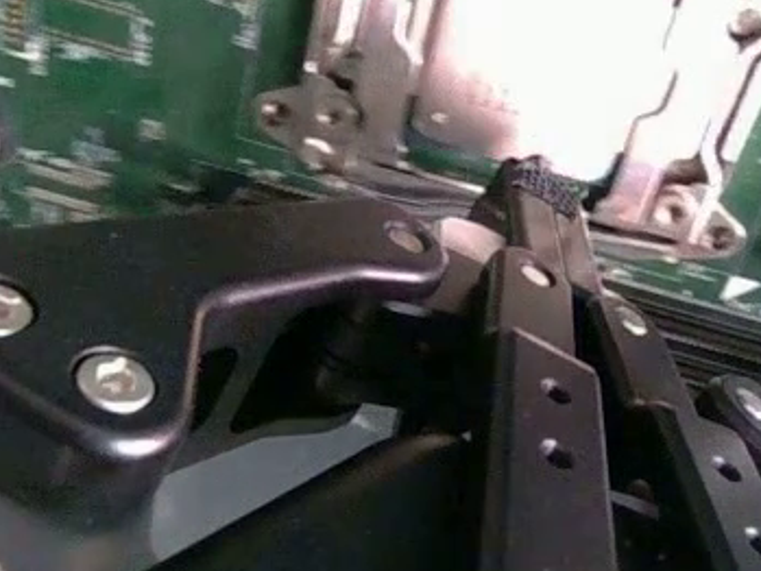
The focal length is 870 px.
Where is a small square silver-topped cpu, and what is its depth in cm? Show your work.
Pixel: (541, 64)
Opposite edges: (437, 21), (664, 77)
Span in pixels = sqrt((664 - 437)**2 + (77 - 21)**2) = 234 px
Actual span ~ 4.2 cm
Distance = focal length * actual span / span in pixels = 870 * 4.2 / 234 = 15.6 cm
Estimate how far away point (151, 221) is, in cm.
9.1
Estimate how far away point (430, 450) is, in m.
0.087
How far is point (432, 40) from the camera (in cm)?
15.8
